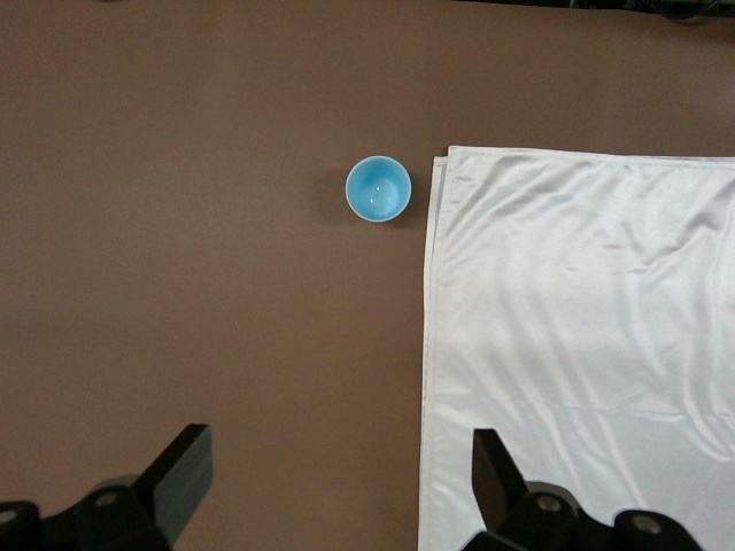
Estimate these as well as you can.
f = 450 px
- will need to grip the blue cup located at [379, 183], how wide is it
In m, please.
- 0.080m.
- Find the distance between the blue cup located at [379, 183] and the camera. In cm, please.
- 59.4cm.
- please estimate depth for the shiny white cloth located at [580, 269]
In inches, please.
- 23.7in.
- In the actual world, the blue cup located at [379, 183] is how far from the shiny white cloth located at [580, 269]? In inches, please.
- 11.7in.
